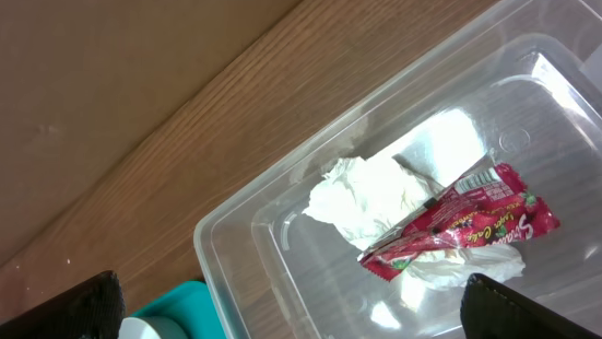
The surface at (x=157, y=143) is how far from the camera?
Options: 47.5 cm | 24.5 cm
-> 47.5 cm
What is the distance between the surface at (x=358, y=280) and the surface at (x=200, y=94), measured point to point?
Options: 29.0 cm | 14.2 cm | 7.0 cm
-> 29.0 cm
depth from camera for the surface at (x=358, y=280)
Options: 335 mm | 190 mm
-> 335 mm
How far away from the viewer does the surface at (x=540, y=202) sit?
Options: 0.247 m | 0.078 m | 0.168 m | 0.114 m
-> 0.247 m
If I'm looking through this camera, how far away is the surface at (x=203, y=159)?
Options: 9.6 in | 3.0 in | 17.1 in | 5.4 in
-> 17.1 in
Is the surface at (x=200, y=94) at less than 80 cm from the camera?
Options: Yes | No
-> Yes
